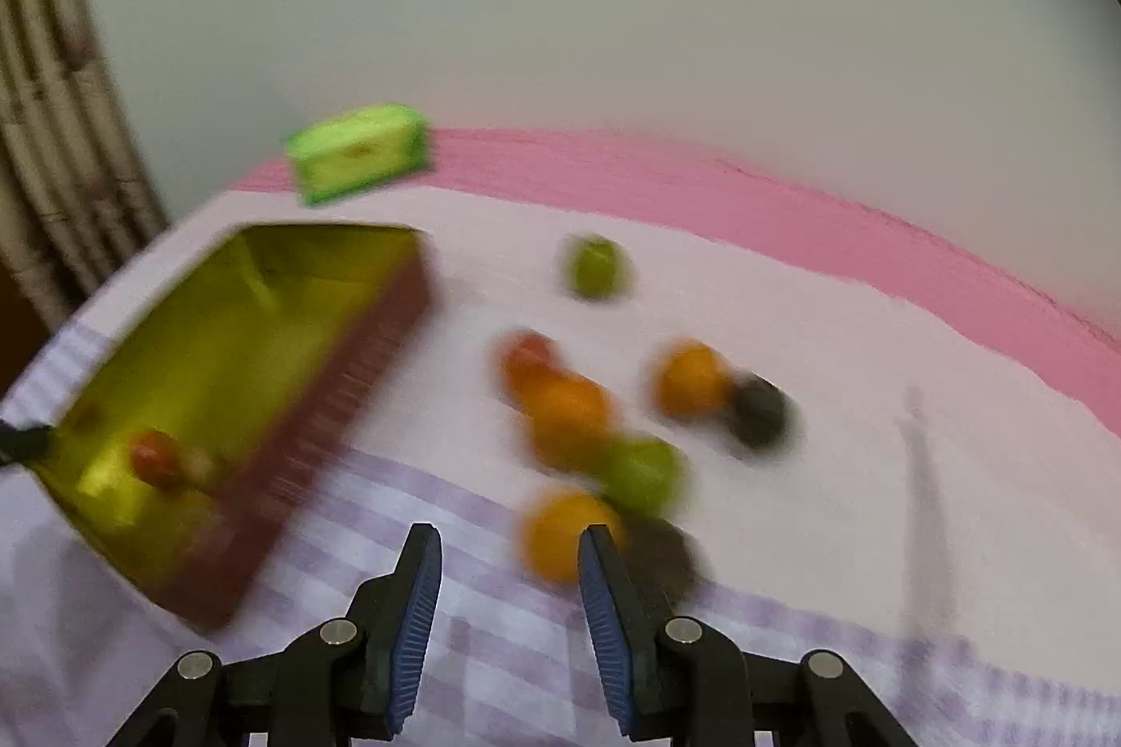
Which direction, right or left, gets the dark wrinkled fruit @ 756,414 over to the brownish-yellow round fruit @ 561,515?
left
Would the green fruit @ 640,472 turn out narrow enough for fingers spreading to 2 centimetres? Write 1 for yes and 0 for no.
0
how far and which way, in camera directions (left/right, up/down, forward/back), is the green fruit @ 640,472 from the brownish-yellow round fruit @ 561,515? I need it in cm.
3.0 right, 1.3 up, 1.1 forward
